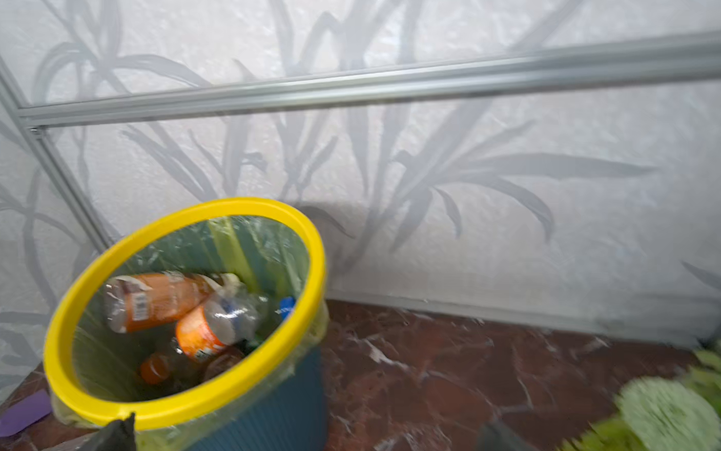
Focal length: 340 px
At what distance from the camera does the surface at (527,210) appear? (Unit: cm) 56.2
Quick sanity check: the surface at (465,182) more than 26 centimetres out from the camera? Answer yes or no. yes
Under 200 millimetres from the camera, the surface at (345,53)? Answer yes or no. no
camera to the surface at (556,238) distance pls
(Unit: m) 0.580
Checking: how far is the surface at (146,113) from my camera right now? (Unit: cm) 56.0
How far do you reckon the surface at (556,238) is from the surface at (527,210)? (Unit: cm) 6.4
